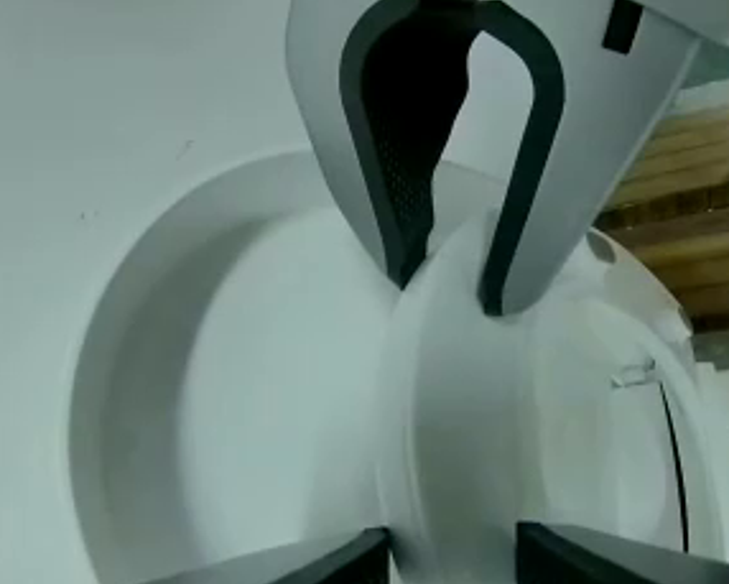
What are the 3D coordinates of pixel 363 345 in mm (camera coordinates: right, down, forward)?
(-1, 29, 209)

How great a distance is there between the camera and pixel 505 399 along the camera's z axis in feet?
0.350

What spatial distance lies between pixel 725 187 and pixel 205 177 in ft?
4.025

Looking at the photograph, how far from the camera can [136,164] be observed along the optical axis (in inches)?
7.80

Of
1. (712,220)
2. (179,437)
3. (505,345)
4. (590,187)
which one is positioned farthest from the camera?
(712,220)

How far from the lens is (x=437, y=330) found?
10.9cm

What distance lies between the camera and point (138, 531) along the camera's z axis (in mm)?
104

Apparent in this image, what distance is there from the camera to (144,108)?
205 mm

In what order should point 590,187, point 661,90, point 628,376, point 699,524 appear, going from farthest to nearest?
point 628,376 > point 699,524 > point 590,187 > point 661,90

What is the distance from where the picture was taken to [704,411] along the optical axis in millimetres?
369

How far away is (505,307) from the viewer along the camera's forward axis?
11.8 centimetres

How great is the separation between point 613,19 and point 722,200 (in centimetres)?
120.8

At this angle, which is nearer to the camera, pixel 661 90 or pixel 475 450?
pixel 661 90

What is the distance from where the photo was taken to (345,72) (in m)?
0.101

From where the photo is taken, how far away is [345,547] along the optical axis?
0.271 ft

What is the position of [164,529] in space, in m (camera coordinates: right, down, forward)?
(-0.072, 0.078, 0.114)

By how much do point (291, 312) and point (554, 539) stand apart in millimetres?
151

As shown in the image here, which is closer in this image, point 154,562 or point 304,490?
point 154,562

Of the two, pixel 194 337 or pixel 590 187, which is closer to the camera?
pixel 590 187

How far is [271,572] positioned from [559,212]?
4.22 inches

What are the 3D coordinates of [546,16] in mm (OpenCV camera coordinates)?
(35, -59, 67)

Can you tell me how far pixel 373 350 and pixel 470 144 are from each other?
1.361 ft

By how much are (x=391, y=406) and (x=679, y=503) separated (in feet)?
1.460
